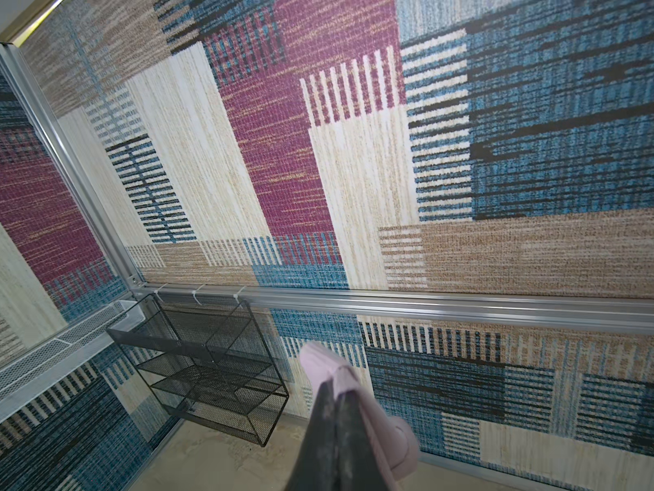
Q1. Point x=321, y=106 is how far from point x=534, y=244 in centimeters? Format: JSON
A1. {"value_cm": 33.3}

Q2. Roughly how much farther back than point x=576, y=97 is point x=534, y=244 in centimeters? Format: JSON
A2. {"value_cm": 7.8}

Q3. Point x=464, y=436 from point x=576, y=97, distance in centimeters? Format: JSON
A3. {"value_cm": 58.9}

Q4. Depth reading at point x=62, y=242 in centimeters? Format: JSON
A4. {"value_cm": 66.5}

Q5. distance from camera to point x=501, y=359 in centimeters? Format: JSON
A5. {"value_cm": 45.9}

